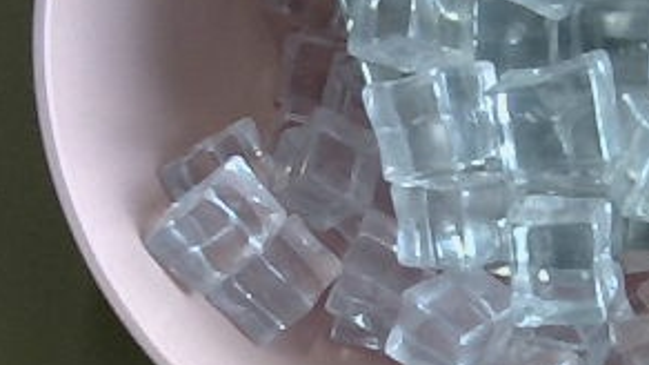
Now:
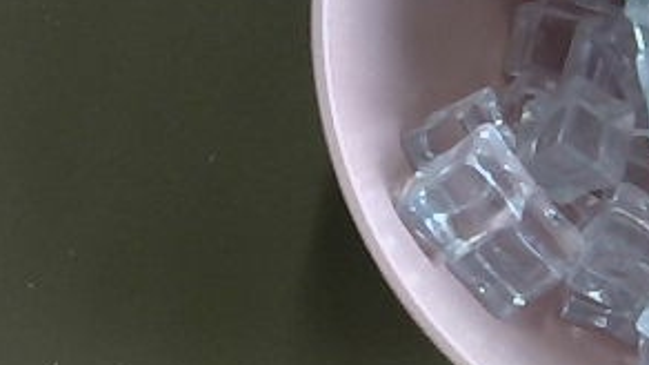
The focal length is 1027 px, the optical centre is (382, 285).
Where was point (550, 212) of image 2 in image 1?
[307, 240]
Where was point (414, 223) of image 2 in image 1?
[166, 256]
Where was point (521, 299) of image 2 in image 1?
[283, 325]
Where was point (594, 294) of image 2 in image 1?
[356, 318]
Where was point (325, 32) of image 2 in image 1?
[49, 73]
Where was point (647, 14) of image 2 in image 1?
[371, 49]
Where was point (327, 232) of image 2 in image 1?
hidden
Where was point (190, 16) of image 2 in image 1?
out of view
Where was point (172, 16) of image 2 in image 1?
out of view
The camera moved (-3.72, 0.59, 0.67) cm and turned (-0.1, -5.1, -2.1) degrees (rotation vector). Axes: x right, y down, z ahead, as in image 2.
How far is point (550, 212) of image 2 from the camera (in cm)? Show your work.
Match in image 1: (307, 240)
Lens distortion: small
Corrected for the turn = (307, 240) rotated by (0.1, 5.1, 2.1) degrees = (400, 237)
Shift in x = 400 - 550 = -150 px
Pixels from centre = 400 - 382 = 18 px
Depth = (focal length * move right - pixels from centre * move ahead) / shift = (1027 * (-3.72) - 18 * 0.67) / (-150) = (-3820.44 - 12.06) / (-150) = -3832.5 / (-150) = 25.6 cm
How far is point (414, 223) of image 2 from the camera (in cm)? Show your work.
Match in image 1: (166, 256)
Lens distortion: small
Corrected for the turn = (166, 256) rotated by (0.1, 5.1, 2.1) degrees = (261, 249)
Shift in x = 261 - 414 = -153 px
Pixels from centre = 261 - 382 = -121 px
Depth = (focal length * move right - pixels from centre * move ahead) / shift = (1027 * (-3.72) - (-121) * 0.67) / (-153) = (-3820.44 - (-81.07)) / (-153) = -3739.37 / (-153) = 24.4 cm
